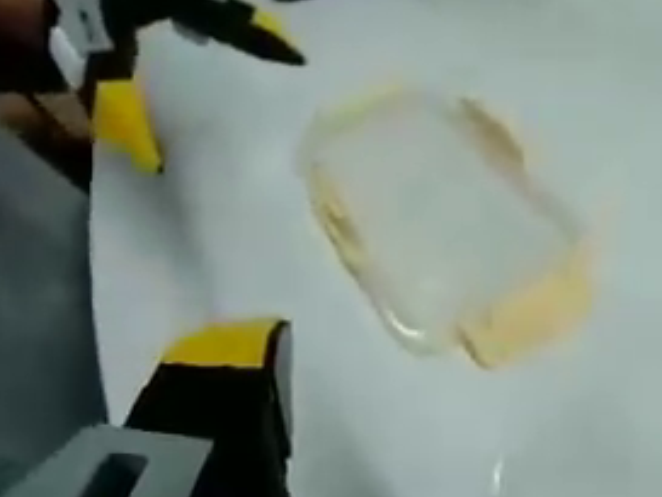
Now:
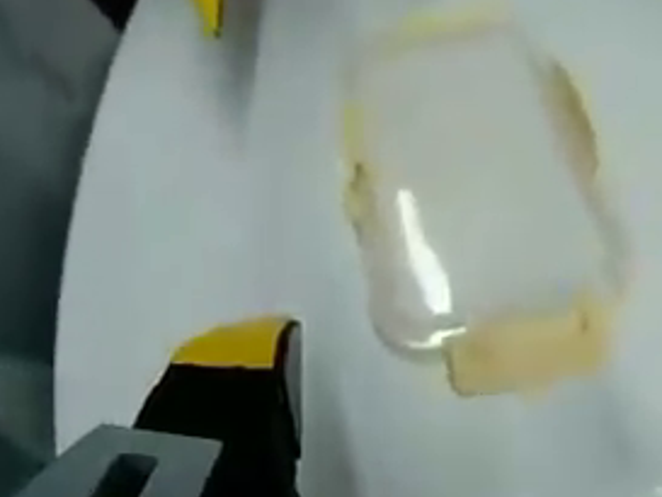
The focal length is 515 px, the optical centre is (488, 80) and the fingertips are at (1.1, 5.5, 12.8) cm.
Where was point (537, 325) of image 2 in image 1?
[528, 292]
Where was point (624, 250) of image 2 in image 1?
[581, 229]
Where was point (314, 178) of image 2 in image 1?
[303, 245]
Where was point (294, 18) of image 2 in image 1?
[232, 134]
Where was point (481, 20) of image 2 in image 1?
[394, 92]
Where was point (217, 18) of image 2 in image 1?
[157, 155]
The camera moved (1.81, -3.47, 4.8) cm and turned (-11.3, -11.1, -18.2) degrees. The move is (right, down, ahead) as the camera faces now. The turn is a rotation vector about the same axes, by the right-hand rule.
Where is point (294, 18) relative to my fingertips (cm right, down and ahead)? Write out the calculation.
Match in image 1: (232, 134)
Lens distortion: too large to triangulate
Estimated depth ≈ 29.7 cm
Right of the camera ≈ -11.8 cm
Down from the camera ≈ -3.8 cm
Offset = (right, down, depth) − fingertips = (-11.8, -3.8, 29.7) − (1.1, 5.5, 12.8) = (-12.9, -9.3, 16.9) cm
If I closed now, would that point be between the fingertips? no
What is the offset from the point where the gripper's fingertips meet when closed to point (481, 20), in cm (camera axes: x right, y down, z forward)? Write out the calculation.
Match in image 1: (394, 92)
Lens distortion: small
Without the rotation = (394, 92) rotated by (11.3, 11.1, 18.2) degrees = (510, -23)
Shift in y = -23 − 20 = -43 px
Pixels from centre = -23 − 80 = -103 px
Depth = (focal length × move down − pixels from centre × move ahead) ÷ shift = (515 × (-3.47) − (-103) × 4.8) ÷ (-43) = (-1787.05 − (-494.4)) ÷ (-43) = -1292.65 ÷ (-43) = 30.1 cm
Right of the camera = (x − centre x) × depth ÷ focal length = (481 − 488) × 30.1 ÷ 515 = -0.4 cm
Down from the camera = (y − centre y) × depth ÷ focal length = (20 − 80) × 30.1 ÷ 515 = -3.5 cm
Offset = (right, down, depth) − fingertips = (-0.4, -3.5, 30.1) − (1.1, 5.5, 12.8) = (-1.5, -9.0, 17.3) cm
If I closed now, would that point be between the fingertips? no
